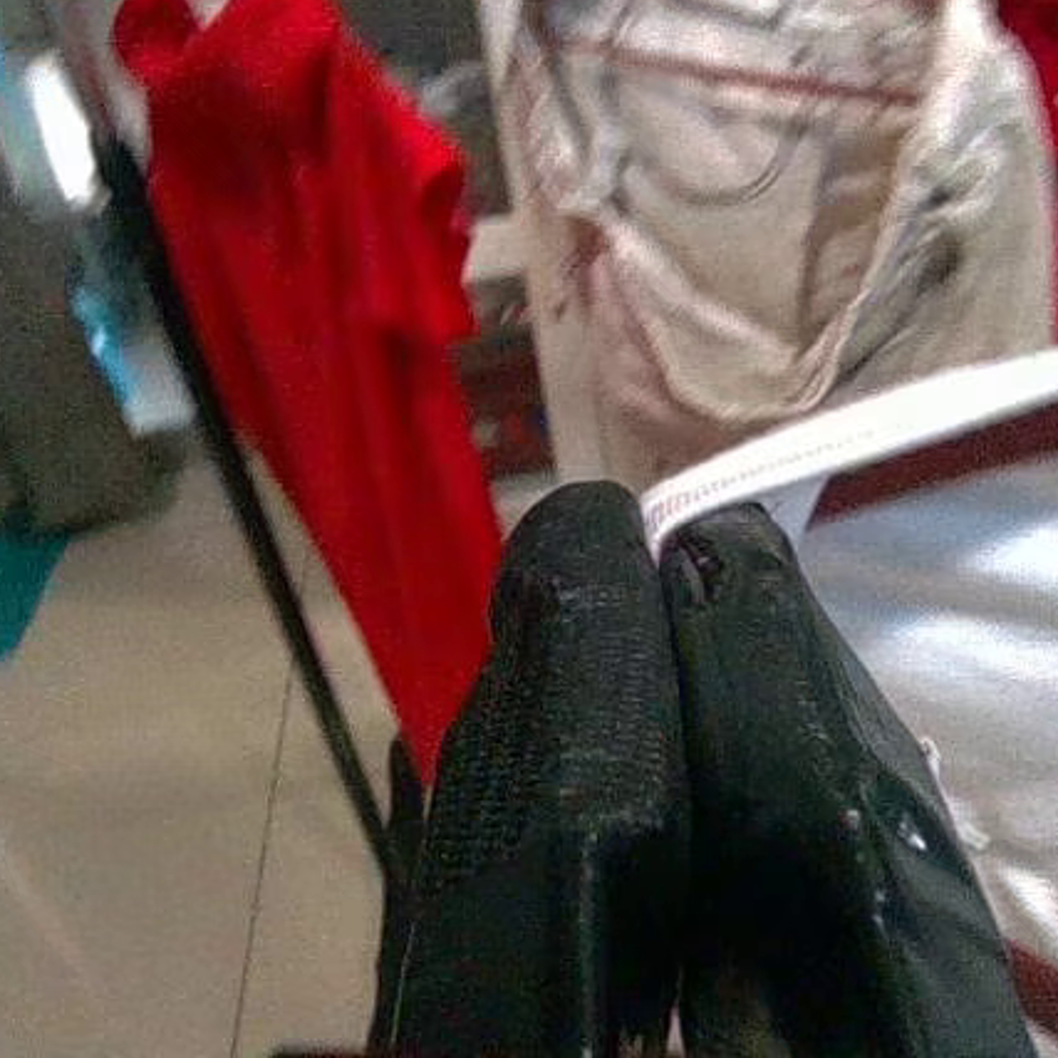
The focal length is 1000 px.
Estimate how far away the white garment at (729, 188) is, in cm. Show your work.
Real size ≈ 31.1 cm
Edges: (531, 218), (1043, 141)
Apparent size = √((1043 - 531)² + (218 - 141)²) = 518 px
Depth = focal length · real size / apparent size = 1000 · 31.1 / 518 = 60.0 cm
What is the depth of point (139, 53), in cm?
57.8
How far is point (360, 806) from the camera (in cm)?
88.3
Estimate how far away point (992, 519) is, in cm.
10.9
